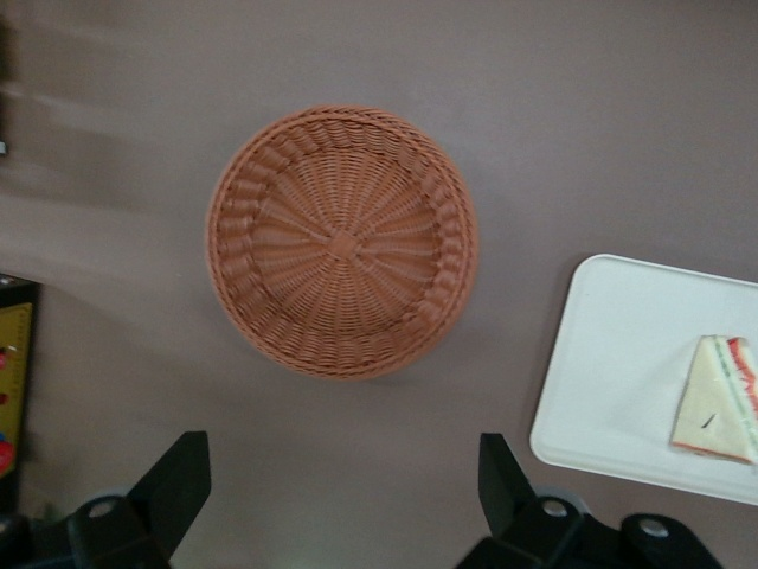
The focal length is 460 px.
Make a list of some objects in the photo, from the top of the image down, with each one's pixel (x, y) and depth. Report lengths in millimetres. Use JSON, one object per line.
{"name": "brown wicker basket", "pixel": [342, 241], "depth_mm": 527}
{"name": "black yellow box", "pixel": [18, 296], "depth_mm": 535}
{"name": "white tray", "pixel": [629, 332], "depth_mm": 542}

